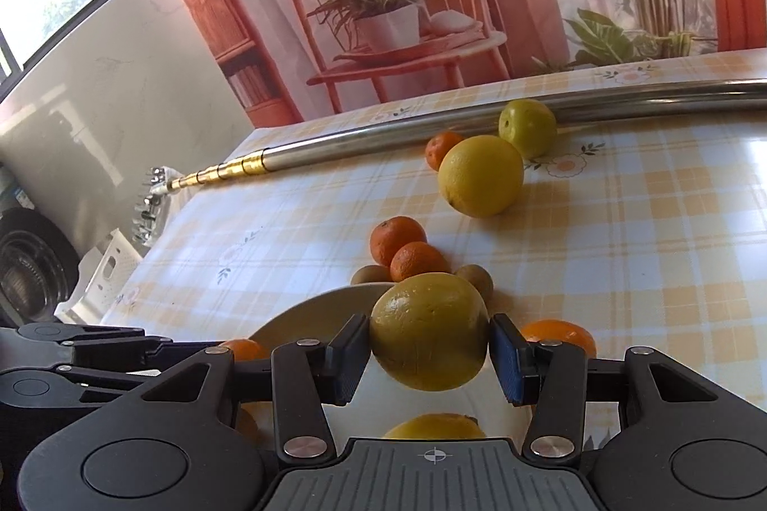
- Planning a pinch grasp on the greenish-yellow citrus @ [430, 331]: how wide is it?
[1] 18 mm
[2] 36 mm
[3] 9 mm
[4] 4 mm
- [2] 36 mm
